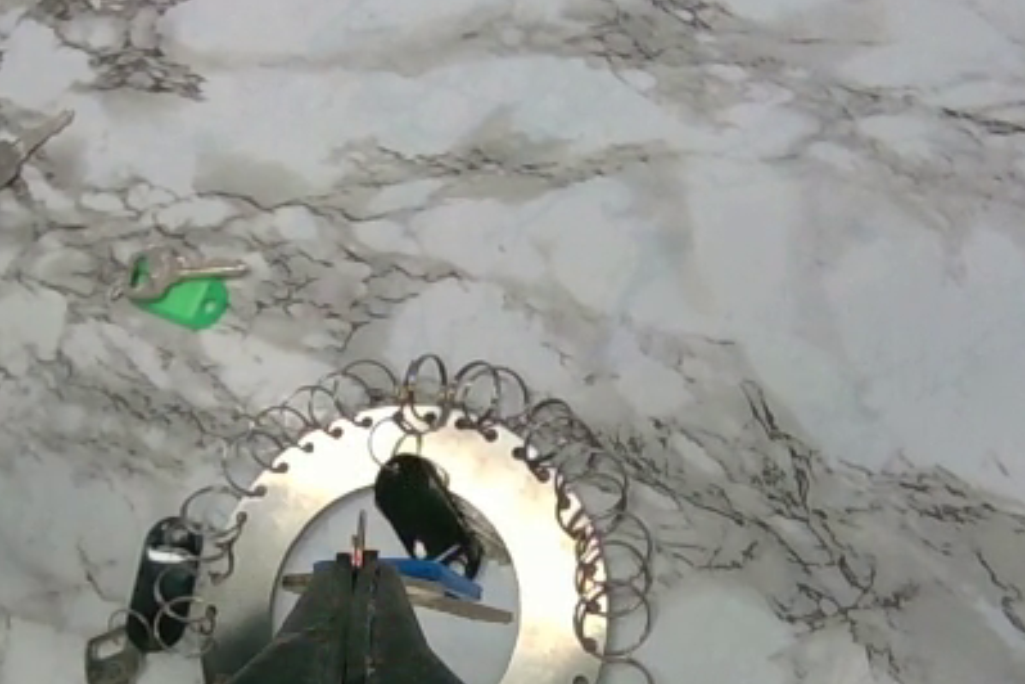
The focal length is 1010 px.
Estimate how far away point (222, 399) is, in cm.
37.8
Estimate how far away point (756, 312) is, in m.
0.32
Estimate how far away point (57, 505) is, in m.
0.39
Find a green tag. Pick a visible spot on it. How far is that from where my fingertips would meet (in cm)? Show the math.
Where the fingertips would meet: pixel (361, 586), depth ≈ 14.9 cm
Green tag: pixel (193, 304), depth ≈ 39.3 cm
Forward = object depth - fingertip depth = 39.3 - 14.9 = 24.4 cm
Right of the fingertips ≈ -7.5 cm
Down from the fingertips ≈ -7.7 cm
Distance = √(forward² + right² + down²) = √(24.4² + (-7.5)² + (-7.7)²) = 26.7 cm
